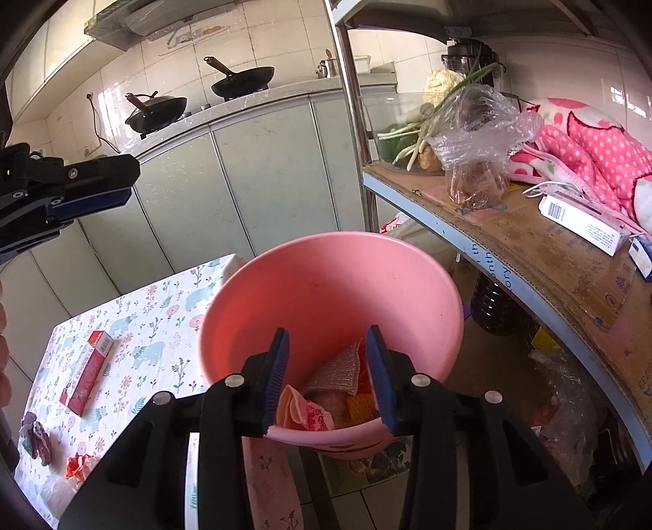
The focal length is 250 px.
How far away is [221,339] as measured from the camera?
0.214m

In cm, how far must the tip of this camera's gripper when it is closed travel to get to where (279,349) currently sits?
3.6

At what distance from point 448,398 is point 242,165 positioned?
39.05 inches

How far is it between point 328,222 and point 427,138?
82.5cm

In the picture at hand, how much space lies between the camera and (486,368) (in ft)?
1.504

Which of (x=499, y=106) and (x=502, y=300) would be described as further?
(x=502, y=300)

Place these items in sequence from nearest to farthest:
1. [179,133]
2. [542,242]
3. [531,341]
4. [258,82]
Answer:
1. [542,242]
2. [531,341]
3. [179,133]
4. [258,82]

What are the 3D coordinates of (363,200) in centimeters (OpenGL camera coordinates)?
(8.8, 16.7, -59.0)

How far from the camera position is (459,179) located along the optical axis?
0.289m

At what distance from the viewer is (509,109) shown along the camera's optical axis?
24.0 cm

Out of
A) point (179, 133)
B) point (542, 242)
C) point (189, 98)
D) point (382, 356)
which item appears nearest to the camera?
point (382, 356)

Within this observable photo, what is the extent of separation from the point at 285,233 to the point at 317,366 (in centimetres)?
81.8

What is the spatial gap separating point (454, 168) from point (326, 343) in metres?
0.302

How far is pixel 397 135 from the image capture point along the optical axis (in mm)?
390

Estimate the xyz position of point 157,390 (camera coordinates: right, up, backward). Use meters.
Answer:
(-0.175, -0.125, -0.194)

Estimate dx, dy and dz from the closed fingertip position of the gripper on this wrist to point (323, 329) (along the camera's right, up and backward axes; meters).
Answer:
(-0.006, -0.047, -0.216)

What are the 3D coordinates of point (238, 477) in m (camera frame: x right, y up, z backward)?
(-0.021, -0.049, -0.041)

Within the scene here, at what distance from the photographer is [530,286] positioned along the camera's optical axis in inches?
7.08

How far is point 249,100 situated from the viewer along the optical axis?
0.737 meters

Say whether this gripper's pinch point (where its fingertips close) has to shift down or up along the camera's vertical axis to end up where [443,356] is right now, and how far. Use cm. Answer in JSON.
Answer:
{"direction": "down", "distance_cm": 2.0}

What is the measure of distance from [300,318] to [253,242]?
0.817m

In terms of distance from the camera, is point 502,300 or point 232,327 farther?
point 502,300

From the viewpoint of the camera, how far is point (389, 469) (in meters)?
0.254

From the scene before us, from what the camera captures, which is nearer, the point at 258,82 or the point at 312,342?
the point at 312,342

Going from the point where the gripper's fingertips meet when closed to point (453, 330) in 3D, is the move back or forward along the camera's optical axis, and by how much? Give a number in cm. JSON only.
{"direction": "forward", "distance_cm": 2.7}

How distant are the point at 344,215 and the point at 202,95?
1.105 metres

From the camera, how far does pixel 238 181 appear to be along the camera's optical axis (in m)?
0.904
